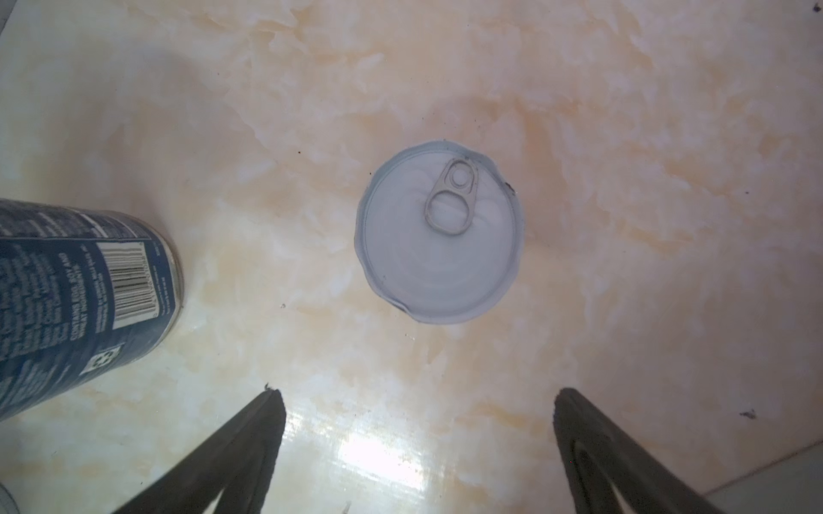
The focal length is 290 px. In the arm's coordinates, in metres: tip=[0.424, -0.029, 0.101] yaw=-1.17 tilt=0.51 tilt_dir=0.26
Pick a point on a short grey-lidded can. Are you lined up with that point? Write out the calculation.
Short grey-lidded can: pixel (438, 232)
Spot straight below the gripper: (402, 336)
Offset right in the image ~ 0.013 m
Offset up in the image ~ 0.057 m
Image right, in the arm's axes = (cos(yaw), sin(yaw)) = (cos(-1.17), sin(-1.17)) = (0.390, -0.921)
Image up, in the arm's axes = (-sin(yaw), cos(yaw)) = (0.921, 0.390)
Move = offset right * image right + offset up * image up = 0.013 * (0.390, -0.921) + 0.057 * (0.921, 0.390) = (0.058, 0.010) m
New position = tip + move = (0.424, -0.029) + (0.058, 0.010) = (0.482, -0.019) m
Distance to move = sqrt(0.058**2 + 0.010**2) = 0.059 m
Lined up (within 0.02 m)? 0.059 >= 0.02, so no
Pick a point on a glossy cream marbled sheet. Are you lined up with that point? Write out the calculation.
Glossy cream marbled sheet: pixel (218, 118)
Spot straight below the gripper: (402, 336)
Offset right in the image ~ -0.111 m
Offset up in the image ~ 0.126 m
Image right, in the arm's axes = (cos(yaw), sin(yaw)) = (cos(-1.17), sin(-1.17)) = (0.390, -0.921)
Image up, in the arm's axes = (-sin(yaw), cos(yaw)) = (0.921, 0.390)
Move = offset right * image right + offset up * image up = -0.111 * (0.390, -0.921) + 0.126 * (0.921, 0.390) = (0.073, 0.151) m
New position = tip + move = (0.424, -0.029) + (0.073, 0.151) = (0.497, 0.122) m
Distance to move = sqrt(0.073**2 + 0.151**2) = 0.168 m
Lined up (within 0.02 m)? 0.168 >= 0.02, so no
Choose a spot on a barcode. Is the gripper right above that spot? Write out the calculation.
Barcode: pixel (124, 255)
Spot straight below the gripper: (402, 336)
Offset right in the image ~ -0.135 m
Offset up in the image ~ 0.048 m
Image right, in the arm's axes = (cos(yaw), sin(yaw)) = (cos(-1.17), sin(-1.17)) = (0.390, -0.921)
Image up, in the arm's axes = (-sin(yaw), cos(yaw)) = (0.921, 0.390)
Move = offset right * image right + offset up * image up = -0.135 * (0.390, -0.921) + 0.048 * (0.921, 0.390) = (-0.008, 0.143) m
New position = tip + move = (0.424, -0.029) + (-0.008, 0.143) = (0.416, 0.114) m
Distance to move = sqrt((-0.008)**2 + 0.143**2) = 0.143 m
Lined up (within 0.02 m)? 0.143 >= 0.02, so no
